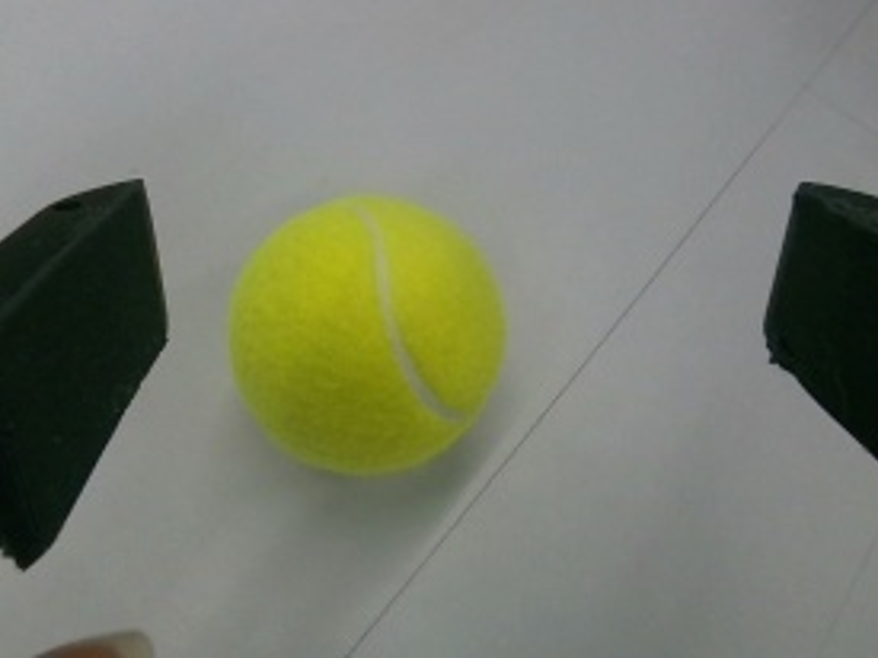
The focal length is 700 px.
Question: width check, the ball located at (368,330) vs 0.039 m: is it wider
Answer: yep

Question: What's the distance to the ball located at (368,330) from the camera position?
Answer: 0.142 m

